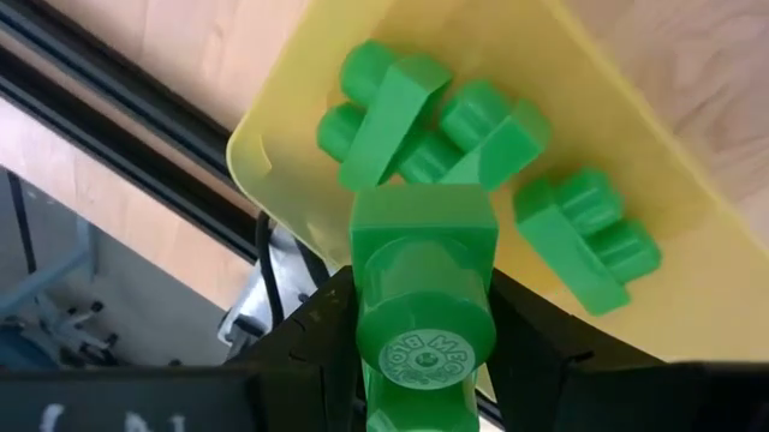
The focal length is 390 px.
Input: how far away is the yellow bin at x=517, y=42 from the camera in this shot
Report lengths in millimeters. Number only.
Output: 161
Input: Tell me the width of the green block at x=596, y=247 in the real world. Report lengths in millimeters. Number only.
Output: 39
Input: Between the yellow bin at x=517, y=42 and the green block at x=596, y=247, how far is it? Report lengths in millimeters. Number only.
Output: 95
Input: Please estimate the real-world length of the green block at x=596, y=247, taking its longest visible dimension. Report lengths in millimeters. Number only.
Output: 59
